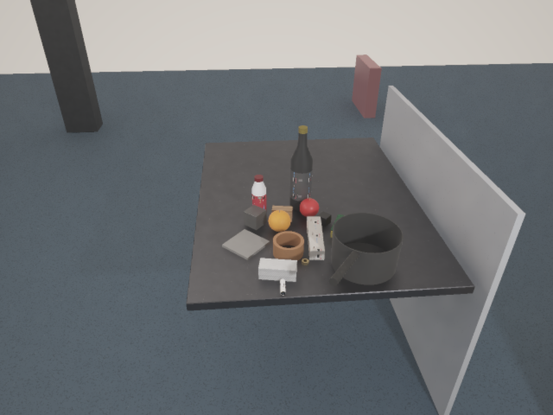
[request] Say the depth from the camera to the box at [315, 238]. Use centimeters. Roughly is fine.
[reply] 134 cm
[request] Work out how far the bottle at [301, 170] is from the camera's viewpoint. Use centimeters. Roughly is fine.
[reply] 145 cm
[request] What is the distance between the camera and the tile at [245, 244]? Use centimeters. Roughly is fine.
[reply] 136 cm
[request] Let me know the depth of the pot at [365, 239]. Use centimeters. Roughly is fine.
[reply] 137 cm
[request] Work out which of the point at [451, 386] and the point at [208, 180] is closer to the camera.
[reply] the point at [451, 386]
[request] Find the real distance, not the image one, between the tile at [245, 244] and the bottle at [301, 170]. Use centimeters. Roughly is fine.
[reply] 31 cm
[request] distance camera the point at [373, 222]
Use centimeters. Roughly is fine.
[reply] 133 cm
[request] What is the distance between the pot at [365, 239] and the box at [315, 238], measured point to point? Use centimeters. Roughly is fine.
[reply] 16 cm
